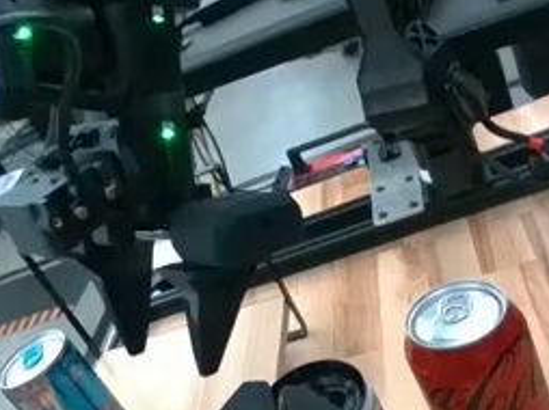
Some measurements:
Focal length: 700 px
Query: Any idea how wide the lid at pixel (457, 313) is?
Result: 5.0 cm
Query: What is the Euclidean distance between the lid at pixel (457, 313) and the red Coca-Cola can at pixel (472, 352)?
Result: 2.6 cm
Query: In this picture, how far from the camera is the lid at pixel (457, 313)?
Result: 37.3 cm
